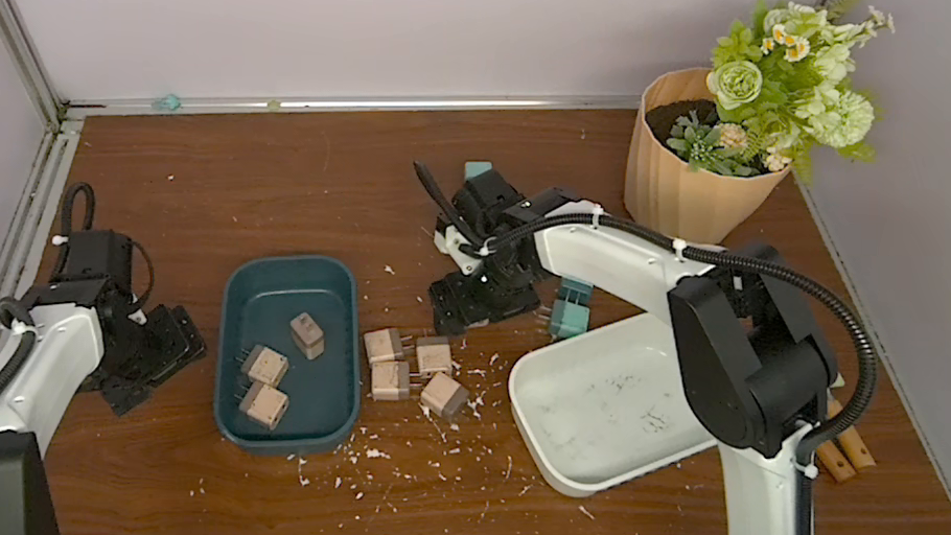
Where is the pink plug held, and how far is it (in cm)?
(264, 363), 91.6 cm
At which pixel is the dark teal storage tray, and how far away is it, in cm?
(262, 297), 99.5 cm
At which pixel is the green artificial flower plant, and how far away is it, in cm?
(779, 84), 87.1 cm
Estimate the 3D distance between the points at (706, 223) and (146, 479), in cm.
75.8
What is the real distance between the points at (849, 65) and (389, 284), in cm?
60.5
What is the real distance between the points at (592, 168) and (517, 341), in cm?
30.2
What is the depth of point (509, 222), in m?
0.743
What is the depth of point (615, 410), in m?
0.909
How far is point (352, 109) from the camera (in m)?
1.275
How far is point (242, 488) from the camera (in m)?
0.854
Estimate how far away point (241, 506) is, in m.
0.841
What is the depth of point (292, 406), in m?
0.905
